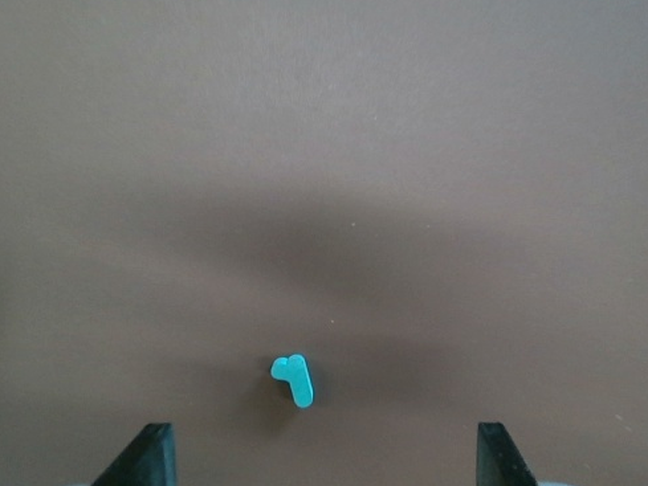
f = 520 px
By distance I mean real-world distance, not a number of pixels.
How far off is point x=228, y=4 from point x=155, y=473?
19.0 cm

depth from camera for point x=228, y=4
23.0 cm

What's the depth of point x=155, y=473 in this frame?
14.0 cm

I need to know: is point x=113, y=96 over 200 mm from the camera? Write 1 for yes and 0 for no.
1

